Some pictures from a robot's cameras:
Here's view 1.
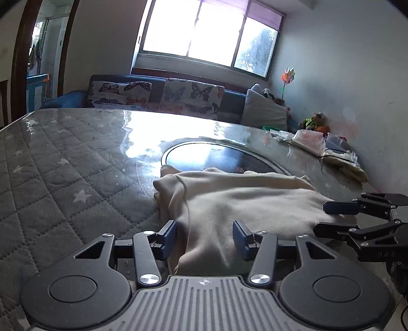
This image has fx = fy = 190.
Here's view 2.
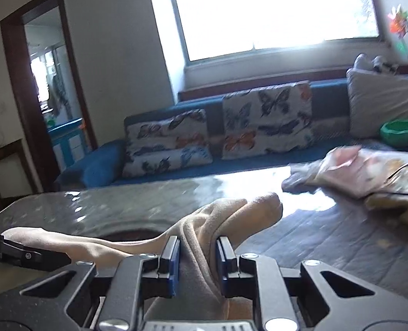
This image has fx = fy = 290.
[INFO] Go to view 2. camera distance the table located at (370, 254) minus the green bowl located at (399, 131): -1.14m
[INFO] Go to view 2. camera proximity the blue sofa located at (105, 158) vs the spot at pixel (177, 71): the blue sofa located at (105, 158)
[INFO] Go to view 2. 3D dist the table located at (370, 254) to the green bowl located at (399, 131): 1.55m
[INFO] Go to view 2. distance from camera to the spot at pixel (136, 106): 2.23m
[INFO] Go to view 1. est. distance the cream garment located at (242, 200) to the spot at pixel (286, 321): 0.18m
